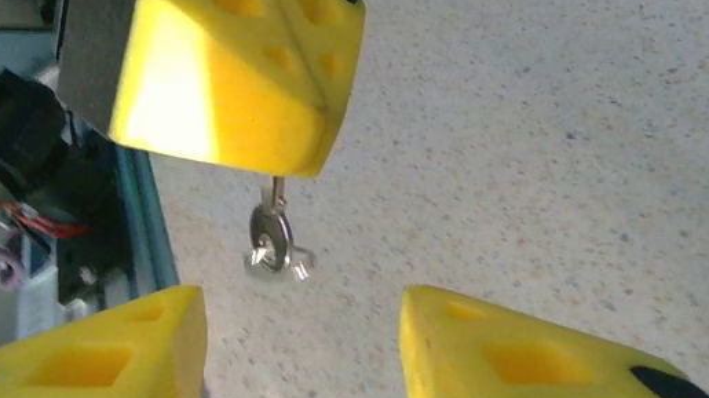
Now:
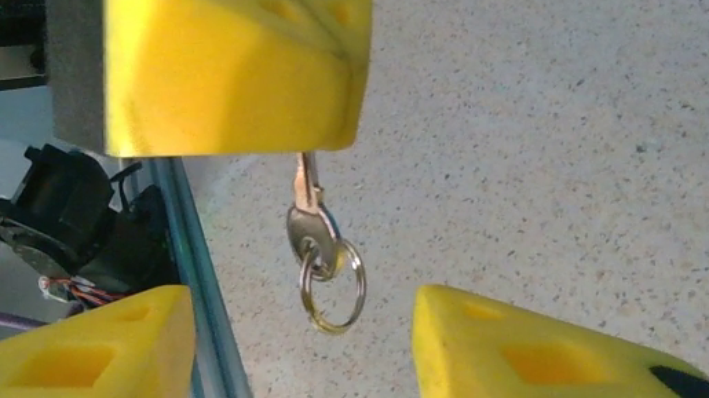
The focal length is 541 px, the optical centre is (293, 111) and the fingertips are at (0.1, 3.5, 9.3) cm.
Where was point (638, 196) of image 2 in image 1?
[562, 177]
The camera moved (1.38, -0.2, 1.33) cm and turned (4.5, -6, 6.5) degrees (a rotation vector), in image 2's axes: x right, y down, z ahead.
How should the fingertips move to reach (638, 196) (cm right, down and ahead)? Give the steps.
Same point in image 1: (562, 177)
Lens distortion: small, but the parallax is too slight for a reliable depth
Depth: about 28.5 cm
Right of the camera: about 18.4 cm
Down from the camera: about 4.5 cm
Offset = (right, down, depth) - fingertips = (18.4, 4.5, 28.5) - (0.1, 3.5, 9.3) = (18.3, 1.0, 19.2) cm
If I closed now, would that point be between the fingertips? no
